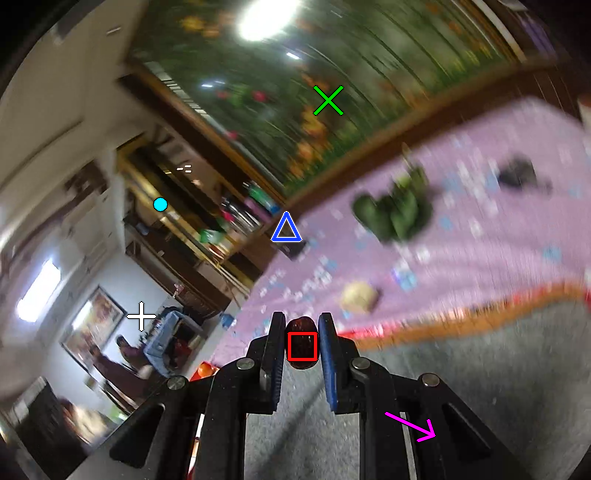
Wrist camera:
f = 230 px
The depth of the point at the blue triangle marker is one hundred sixty-seven centimetres.
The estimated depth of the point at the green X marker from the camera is one hundred two centimetres.
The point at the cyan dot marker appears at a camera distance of two hundred eight centimetres.
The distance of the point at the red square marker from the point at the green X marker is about one hundred thirty-two centimetres.
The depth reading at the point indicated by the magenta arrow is four centimetres.
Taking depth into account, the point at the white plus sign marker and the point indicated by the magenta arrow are five hundred sixty-two centimetres apart.
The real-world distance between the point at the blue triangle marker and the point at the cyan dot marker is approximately one hundred fifty centimetres.
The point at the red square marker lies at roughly eleven centimetres from the camera.
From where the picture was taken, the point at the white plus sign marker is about four hundred twenty centimetres away.
